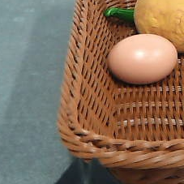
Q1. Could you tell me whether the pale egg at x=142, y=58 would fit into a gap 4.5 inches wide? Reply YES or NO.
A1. YES

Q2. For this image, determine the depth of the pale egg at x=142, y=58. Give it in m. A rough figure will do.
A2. Approx. 0.30 meters

